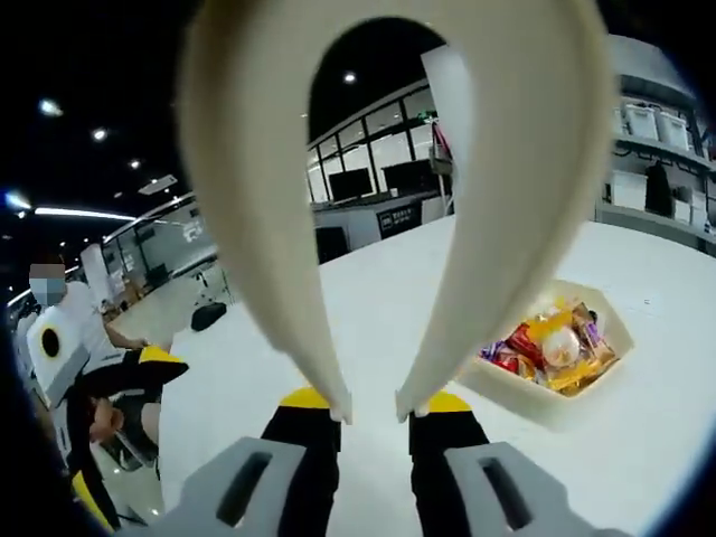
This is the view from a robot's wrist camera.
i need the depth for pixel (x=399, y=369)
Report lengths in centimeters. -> 23 cm.
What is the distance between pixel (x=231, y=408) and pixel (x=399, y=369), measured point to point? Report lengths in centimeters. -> 20 cm.
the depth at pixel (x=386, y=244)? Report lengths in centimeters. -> 69 cm.
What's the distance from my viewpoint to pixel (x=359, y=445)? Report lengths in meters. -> 0.16 m.
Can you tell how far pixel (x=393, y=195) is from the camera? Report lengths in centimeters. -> 220 cm.
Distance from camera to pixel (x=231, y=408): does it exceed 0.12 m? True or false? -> True.
